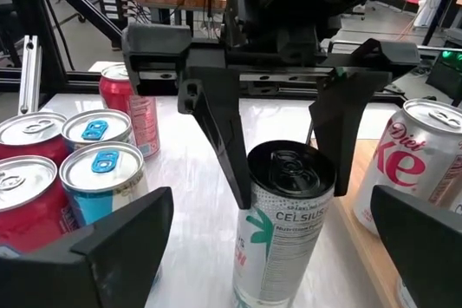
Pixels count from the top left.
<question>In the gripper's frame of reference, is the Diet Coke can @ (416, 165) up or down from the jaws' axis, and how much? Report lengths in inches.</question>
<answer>Down: 1.1 inches.</answer>
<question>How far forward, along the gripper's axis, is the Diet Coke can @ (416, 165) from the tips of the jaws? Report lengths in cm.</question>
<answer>~10.3 centimeters.</answer>
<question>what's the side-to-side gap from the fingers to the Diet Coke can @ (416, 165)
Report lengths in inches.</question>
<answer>Right: 4.8 inches.</answer>
